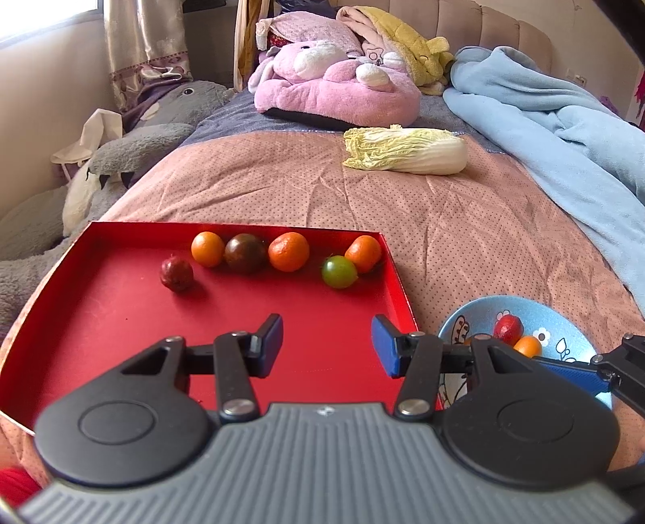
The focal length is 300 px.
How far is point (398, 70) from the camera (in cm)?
62.8
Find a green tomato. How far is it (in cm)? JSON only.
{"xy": [339, 271], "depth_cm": 27.1}
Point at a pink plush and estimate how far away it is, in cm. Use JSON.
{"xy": [307, 77], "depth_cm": 56.5}
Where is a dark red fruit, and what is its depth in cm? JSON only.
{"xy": [175, 273], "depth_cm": 23.8}
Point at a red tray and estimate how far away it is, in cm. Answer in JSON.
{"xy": [104, 304], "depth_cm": 22.4}
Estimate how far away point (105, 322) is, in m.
0.210
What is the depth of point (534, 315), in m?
0.255
